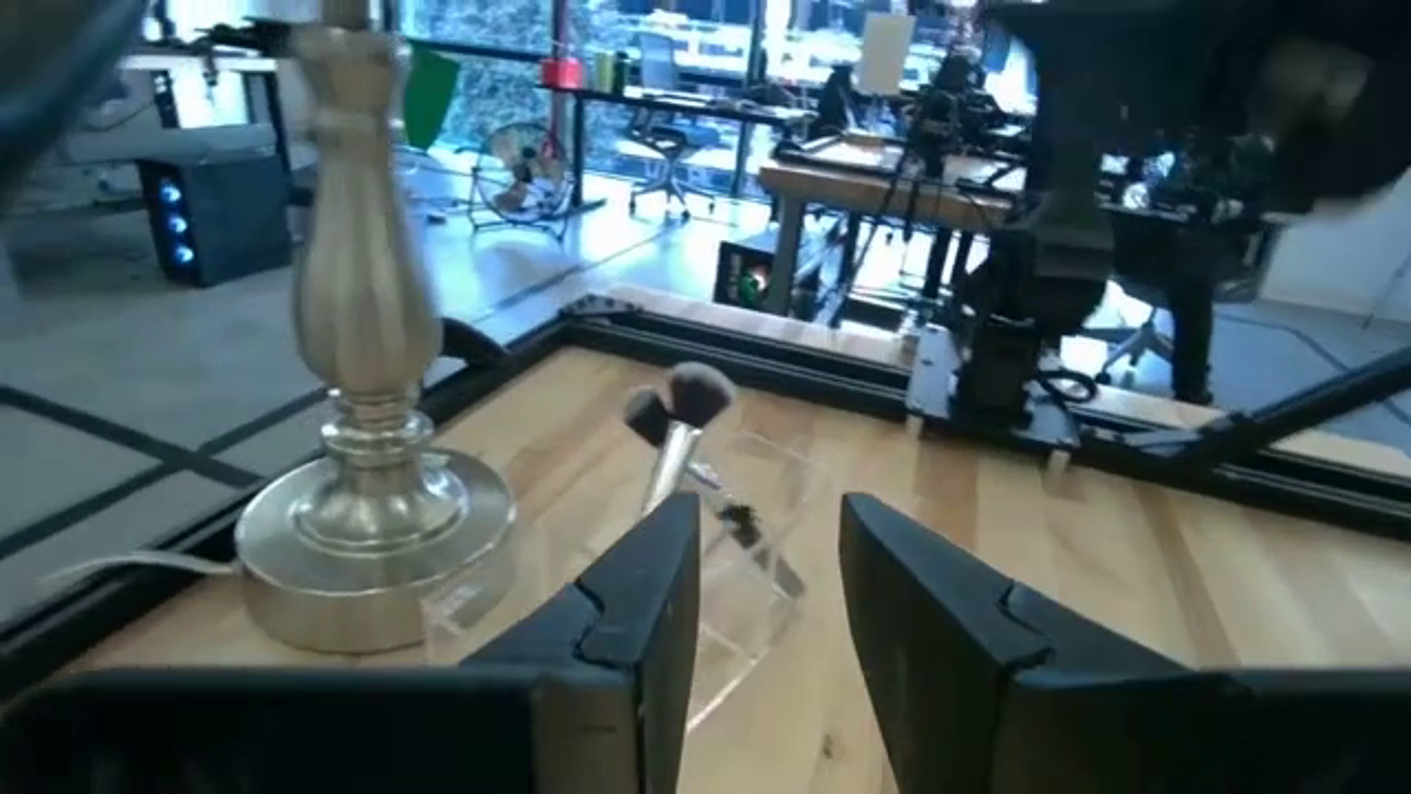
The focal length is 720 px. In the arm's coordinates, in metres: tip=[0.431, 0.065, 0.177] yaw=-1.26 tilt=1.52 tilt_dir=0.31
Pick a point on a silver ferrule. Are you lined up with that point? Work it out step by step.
Silver ferrule: at (684, 437)
Spot straight below the gripper: below the image
Offset right in the image ≈ -0.016 m
Offset up in the image ≈ 0.188 m
Image right, in the arm's axes = (cos(yaw), sin(yaw)) = (cos(-1.26), sin(-1.26)) = (0.306, -0.952)
Image up, in the arm's axes = (-sin(yaw), cos(yaw)) = (0.952, 0.306)
Move = offset right × image right + offset up × image up = -0.016 × (0.306, -0.952) + 0.188 × (0.952, 0.306) = (0.174, 0.073) m
Goal = tip + move = (0.431, 0.065) + (0.174, 0.073) = (0.605, 0.138) m
Distance to move = √(0.174² + 0.073²) = 0.189 m
Lined up (within 0.02 m)? 0.189 ≥ 0.02, so no
